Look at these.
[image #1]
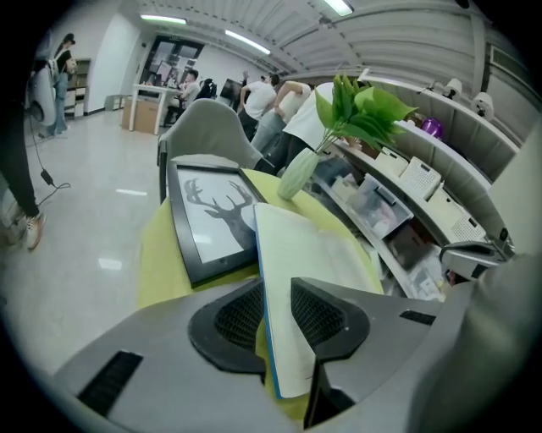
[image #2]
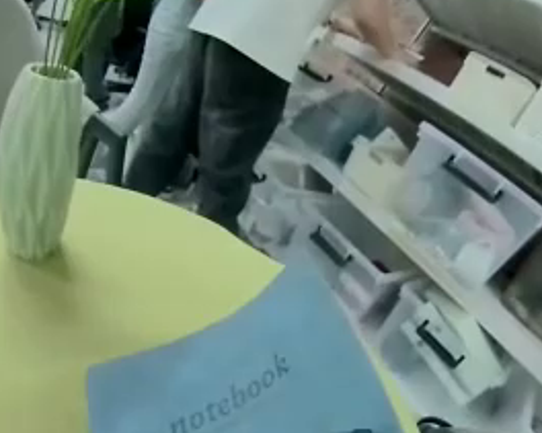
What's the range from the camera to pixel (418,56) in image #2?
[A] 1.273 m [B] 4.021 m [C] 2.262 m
A
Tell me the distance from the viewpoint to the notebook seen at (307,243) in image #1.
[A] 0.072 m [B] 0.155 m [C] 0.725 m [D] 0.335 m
B
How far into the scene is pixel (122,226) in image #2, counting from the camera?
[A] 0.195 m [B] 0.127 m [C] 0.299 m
C
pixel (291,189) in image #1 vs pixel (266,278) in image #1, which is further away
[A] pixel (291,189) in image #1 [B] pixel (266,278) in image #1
A
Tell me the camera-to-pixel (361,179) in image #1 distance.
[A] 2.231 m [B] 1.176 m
B
